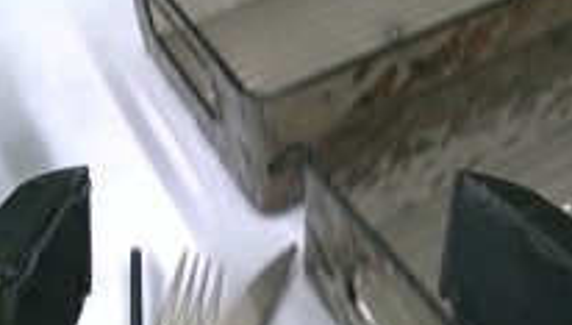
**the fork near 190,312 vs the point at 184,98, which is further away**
the point at 184,98

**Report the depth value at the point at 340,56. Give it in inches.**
~13.6 in

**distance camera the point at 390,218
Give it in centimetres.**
~27.7 cm

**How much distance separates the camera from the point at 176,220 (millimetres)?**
~278 mm

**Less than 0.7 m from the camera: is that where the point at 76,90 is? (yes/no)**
yes

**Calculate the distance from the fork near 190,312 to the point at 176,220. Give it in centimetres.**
~4.9 cm

